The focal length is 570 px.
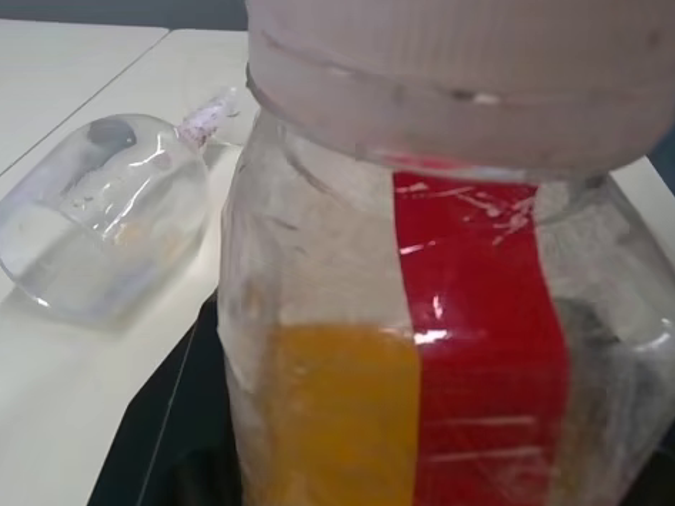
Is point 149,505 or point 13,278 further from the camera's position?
point 13,278

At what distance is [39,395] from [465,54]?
0.679 feet

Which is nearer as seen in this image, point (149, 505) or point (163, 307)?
point (149, 505)

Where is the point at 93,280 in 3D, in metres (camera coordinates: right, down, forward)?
(-0.106, 0.012, 0.245)

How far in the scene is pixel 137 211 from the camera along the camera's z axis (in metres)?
0.253

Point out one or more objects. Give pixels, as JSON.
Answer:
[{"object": "red label strip", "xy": [475, 361]}, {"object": "wine glass", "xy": [90, 227]}]

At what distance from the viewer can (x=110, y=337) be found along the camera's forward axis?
9.42 inches

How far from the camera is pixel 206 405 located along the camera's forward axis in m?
0.064

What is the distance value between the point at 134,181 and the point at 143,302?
55 mm

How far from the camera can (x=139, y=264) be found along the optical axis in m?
0.255

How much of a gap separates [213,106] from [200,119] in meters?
0.017

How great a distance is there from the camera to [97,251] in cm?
24.1

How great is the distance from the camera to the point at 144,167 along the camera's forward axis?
9.91 inches

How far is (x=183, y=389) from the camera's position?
0.066 meters

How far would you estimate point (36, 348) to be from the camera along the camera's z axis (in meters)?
0.233

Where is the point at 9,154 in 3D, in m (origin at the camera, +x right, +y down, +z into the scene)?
(-0.213, -0.064, 0.360)

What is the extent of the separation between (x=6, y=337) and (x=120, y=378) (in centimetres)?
5.9
